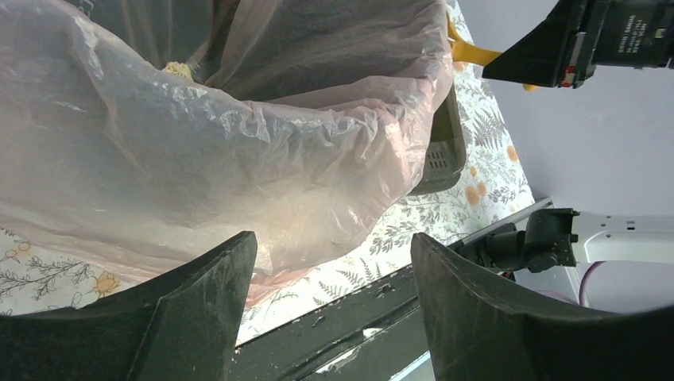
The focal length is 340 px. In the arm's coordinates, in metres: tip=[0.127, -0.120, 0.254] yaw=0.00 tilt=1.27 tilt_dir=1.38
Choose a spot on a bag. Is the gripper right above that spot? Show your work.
Bag: at (160, 162)
Where the gripper would land: (303, 247)
Gap right in the image ≈ -0.072 m
Gap up in the image ≈ 0.018 m
Image right, in the arm's axes = (cos(yaw), sin(yaw)) = (cos(0.00), sin(0.00)) = (1.000, 0.000)
Image up, in the arm's axes = (-sin(yaw), cos(yaw)) = (0.000, 1.000)
Move = gap right * image right + gap up * image up = -0.072 * (1.000, 0.000) + 0.018 * (0.000, 1.000) = (-0.072, 0.018) m
Goal = tip + move = (0.127, -0.120) + (-0.072, 0.018) = (0.055, -0.102) m
Length of the move = sqrt((-0.072)^2 + 0.018^2) = 0.074 m
Lined up (within 0.02 m)? 0.074 >= 0.02, so no
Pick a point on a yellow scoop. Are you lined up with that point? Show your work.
Yellow scoop: at (466, 53)
Where the gripper would land: (303, 247)
Gap right in the image ≈ 0.222 m
Gap up in the image ≈ 0.261 m
Image right, in the arm's axes = (cos(yaw), sin(yaw)) = (cos(0.00), sin(0.00)) = (1.000, 0.000)
Image up, in the arm's axes = (-sin(yaw), cos(yaw)) = (0.000, 1.000)
Move = gap right * image right + gap up * image up = 0.222 * (1.000, 0.000) + 0.261 * (0.000, 1.000) = (0.222, 0.261) m
Goal = tip + move = (0.127, -0.120) + (0.222, 0.261) = (0.349, 0.141) m
Length of the move = sqrt(0.222^2 + 0.261^2) = 0.343 m
Lined up (within 0.02 m)? 0.343 >= 0.02, so no
